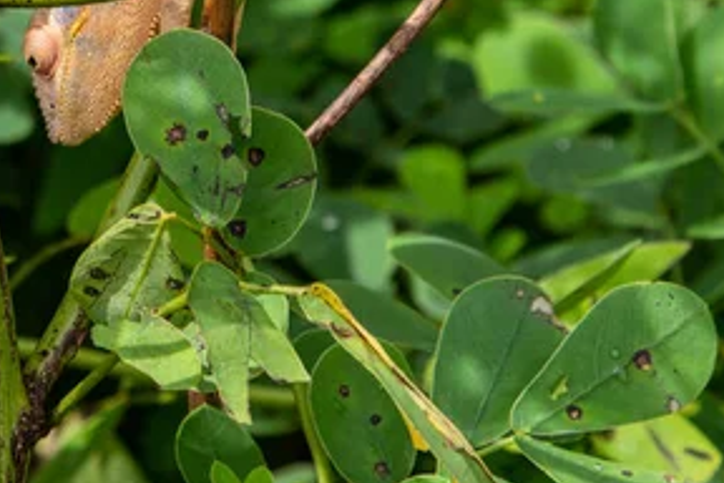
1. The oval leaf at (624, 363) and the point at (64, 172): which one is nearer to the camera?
The oval leaf at (624, 363).
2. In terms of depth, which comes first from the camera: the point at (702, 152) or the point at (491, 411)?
The point at (491, 411).
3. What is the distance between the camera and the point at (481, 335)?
21.3 inches.
